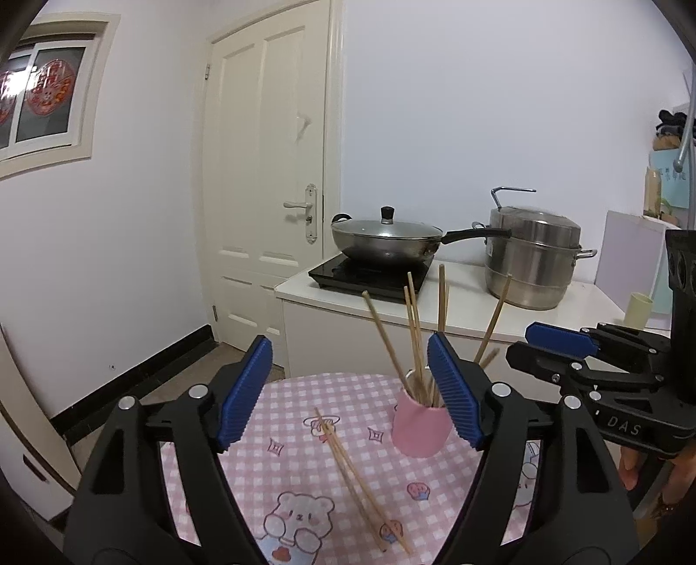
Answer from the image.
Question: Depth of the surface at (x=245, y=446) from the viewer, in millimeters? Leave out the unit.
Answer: 295

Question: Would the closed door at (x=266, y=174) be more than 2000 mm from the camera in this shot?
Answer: no

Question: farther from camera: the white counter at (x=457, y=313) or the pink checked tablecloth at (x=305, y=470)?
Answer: white counter

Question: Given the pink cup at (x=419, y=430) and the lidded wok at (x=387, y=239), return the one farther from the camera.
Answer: lidded wok

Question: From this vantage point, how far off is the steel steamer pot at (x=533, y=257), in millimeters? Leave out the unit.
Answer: 533

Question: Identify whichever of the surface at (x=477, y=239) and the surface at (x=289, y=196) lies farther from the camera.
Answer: surface at (x=289, y=196)

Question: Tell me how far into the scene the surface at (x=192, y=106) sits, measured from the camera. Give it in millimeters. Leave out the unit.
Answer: 1219

